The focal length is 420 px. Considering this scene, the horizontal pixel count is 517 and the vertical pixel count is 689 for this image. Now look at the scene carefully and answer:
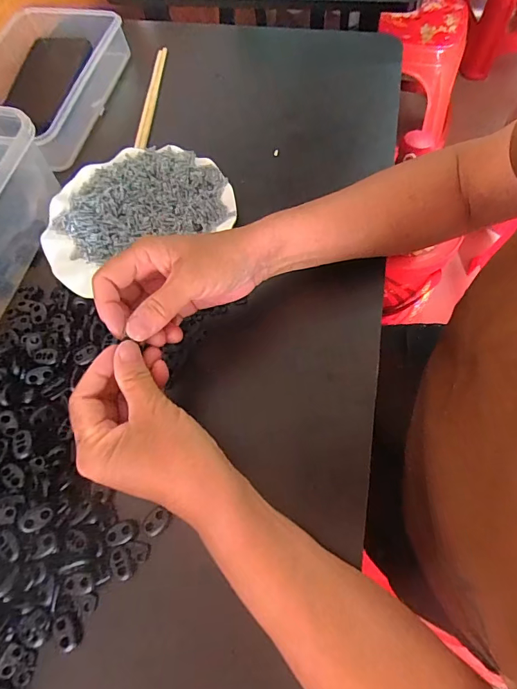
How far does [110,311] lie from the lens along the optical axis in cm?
29.8

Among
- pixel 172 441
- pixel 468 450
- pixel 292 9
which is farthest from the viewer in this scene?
pixel 292 9

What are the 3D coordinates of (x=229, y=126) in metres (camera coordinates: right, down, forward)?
(-0.046, -0.354, 0.650)

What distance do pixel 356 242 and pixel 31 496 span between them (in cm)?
31.3

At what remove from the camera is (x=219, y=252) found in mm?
302

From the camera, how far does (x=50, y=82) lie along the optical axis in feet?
1.906

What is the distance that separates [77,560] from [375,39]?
25.75 inches

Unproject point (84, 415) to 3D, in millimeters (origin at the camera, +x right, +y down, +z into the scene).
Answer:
(-109, 43, 282)

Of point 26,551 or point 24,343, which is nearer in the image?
point 26,551

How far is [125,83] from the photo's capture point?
1.807ft

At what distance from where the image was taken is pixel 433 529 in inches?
14.10

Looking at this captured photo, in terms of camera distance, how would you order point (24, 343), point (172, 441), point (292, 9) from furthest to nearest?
point (292, 9) > point (24, 343) > point (172, 441)

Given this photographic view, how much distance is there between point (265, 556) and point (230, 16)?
28.04 inches

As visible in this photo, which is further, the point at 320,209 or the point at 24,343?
the point at 24,343

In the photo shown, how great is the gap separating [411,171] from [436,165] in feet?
0.077

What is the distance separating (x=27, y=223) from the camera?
1.459 feet

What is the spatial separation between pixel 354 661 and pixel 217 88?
66.9cm

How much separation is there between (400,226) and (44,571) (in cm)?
37.0

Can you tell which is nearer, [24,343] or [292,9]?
[24,343]

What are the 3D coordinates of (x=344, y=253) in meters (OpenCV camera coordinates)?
(0.076, -0.080, 0.352)

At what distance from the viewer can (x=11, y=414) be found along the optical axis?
0.345 metres

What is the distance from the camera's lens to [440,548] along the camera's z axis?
1.109 feet

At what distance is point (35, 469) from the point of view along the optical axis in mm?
335
